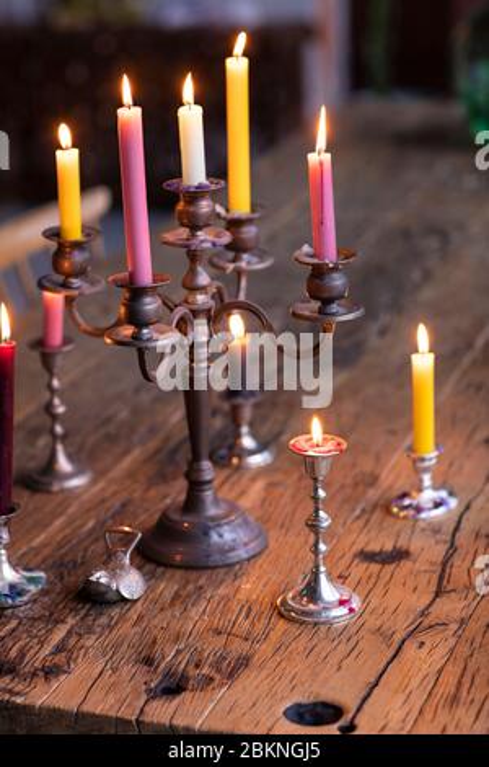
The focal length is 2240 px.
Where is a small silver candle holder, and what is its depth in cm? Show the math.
Location: (318, 580)
Edge pixels: (318, 622), (325, 438)
Size in pixels = √((325 − 318)² + (622 − 438)²) = 184 px
Real size ≈ 15.1 cm
Depth = focal length × real size / size in pixels = 2240 × 15.1 / 184 = 183.8 cm
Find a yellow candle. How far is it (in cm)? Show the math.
Location: (238, 129)
Edge pixels: (238, 35), (240, 211)
Size in pixels = √((240 − 238)² + (211 − 35)²) = 176 px
Real size ≈ 15.5 cm
Depth = focal length × real size / size in pixels = 2240 × 15.5 / 176 = 197.3 cm
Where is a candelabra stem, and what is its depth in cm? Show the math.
Location: (202, 508)
Edge pixels: (196, 312), (206, 567)
Size in pixels = √((206 − 196)² + (567 − 312)²) = 255 px
Real size ≈ 22.1 cm
Depth = focal length × real size / size in pixels = 2240 × 22.1 / 255 = 194.1 cm
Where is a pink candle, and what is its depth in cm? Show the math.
Location: (134, 190)
Edge pixels: (126, 75), (140, 284)
Size in pixels = √((140 − 126)² + (284 − 75)²) = 209 px
Real size ≈ 16.5 cm
Depth = focal length × real size / size in pixels = 2240 × 16.5 / 209 = 176.8 cm
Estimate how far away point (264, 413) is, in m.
2.295
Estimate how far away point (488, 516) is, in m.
2.015
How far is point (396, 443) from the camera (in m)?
2.191
